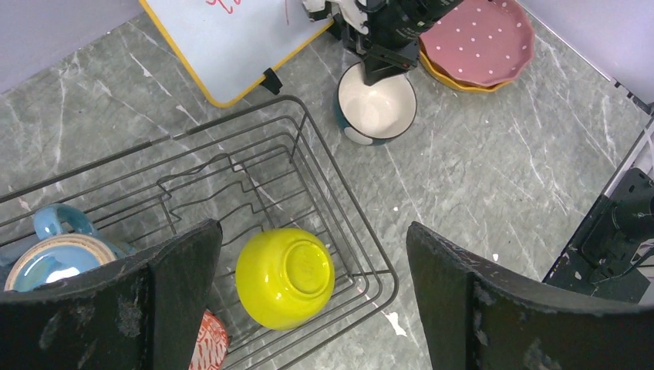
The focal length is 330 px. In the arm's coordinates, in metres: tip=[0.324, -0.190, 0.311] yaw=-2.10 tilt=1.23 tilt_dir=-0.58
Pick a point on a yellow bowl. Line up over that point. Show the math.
Yellow bowl: at (284, 265)
Going straight down, the gripper lands at: (293, 269)
Offset right in the picture ≈ -0.008 m
Offset up in the picture ≈ 0.004 m
Picture right, in the arm's axes = (cos(yaw), sin(yaw)) = (cos(-2.10), sin(-2.10)) = (-0.505, -0.863)
Picture up, in the arm's axes = (-sin(yaw), cos(yaw)) = (0.863, -0.505)
Move = offset right × picture right + offset up × picture up = -0.008 × (-0.505, -0.863) + 0.004 × (0.863, -0.505) = (0.007, 0.005) m
Goal = tip + move = (0.324, -0.190) + (0.007, 0.005) = (0.331, -0.185) m
Length of the move = √(0.007² + 0.005²) = 0.009 m
Lined up before the move (within 0.02 m)? 0.009 < 0.02, so yes
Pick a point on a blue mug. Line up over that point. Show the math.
Blue mug: at (66, 254)
Going straight down, the gripper lands at: (293, 269)
Offset right in the picture ≈ -0.188 m
Offset up in the picture ≈ 0.003 m
Picture right, in the arm's axes = (cos(yaw), sin(yaw)) = (cos(-2.10), sin(-2.10)) = (-0.505, -0.863)
Picture up, in the arm's axes = (-sin(yaw), cos(yaw)) = (0.863, -0.505)
Move = offset right × picture right + offset up × picture up = -0.188 × (-0.505, -0.863) + 0.003 × (0.863, -0.505) = (0.098, 0.161) m
Goal = tip + move = (0.324, -0.190) + (0.098, 0.161) = (0.422, -0.029) m
Length of the move = √(0.098² + 0.161²) = 0.188 m
Lined up before the move (within 0.02 m)? 0.188 ≥ 0.02, so no
